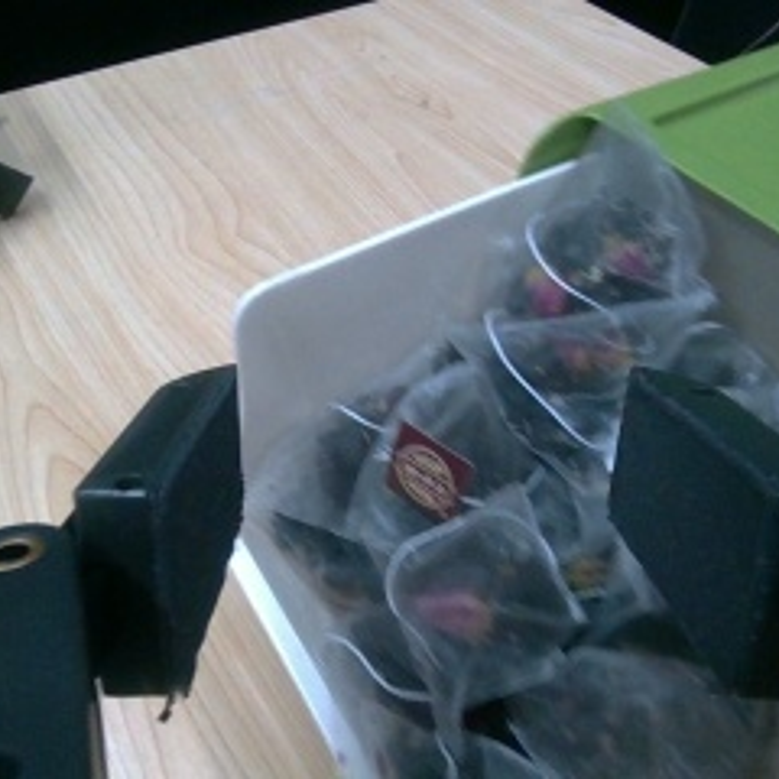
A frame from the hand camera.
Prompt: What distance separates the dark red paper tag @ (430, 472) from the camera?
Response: Approximately 15.9 cm

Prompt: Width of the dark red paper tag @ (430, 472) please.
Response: Approximately 1.8 cm

